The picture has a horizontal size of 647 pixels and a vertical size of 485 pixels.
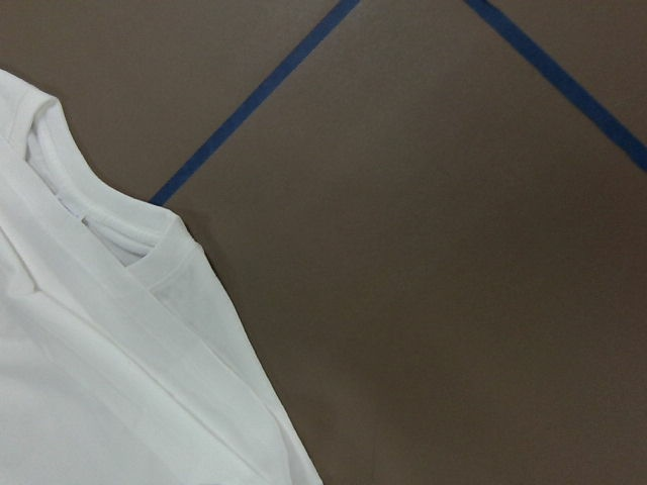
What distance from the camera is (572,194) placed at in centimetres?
25.6

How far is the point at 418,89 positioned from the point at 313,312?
0.151 metres

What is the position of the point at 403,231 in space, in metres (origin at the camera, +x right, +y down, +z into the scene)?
(0.048, -0.005, 0.281)

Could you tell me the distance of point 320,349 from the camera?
294 mm

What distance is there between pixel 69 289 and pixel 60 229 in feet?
0.148

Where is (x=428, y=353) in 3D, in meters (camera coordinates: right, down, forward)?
(0.061, 0.066, 0.276)

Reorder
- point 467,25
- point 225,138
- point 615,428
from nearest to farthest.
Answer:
point 615,428 < point 467,25 < point 225,138

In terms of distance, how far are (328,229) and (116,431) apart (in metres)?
0.210

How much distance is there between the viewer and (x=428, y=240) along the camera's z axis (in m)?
0.277

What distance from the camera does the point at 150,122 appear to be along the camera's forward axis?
332 mm

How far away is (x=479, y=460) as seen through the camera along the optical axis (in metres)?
0.267

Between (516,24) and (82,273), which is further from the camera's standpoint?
(82,273)

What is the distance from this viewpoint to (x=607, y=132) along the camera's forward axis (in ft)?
0.826

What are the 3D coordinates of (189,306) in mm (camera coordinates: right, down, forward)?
(-91, 44, 316)

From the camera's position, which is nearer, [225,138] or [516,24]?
[516,24]

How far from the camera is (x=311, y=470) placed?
0.946 ft

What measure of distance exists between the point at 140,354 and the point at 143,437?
0.057m

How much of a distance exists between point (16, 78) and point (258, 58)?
20.9 centimetres

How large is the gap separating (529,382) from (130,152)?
30.1 centimetres

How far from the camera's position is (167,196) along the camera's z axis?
0.326 meters

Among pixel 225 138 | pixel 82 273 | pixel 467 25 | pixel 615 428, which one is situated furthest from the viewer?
pixel 82 273

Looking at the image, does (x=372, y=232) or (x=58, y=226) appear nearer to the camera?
(x=372, y=232)

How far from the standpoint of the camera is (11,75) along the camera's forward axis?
0.370 metres
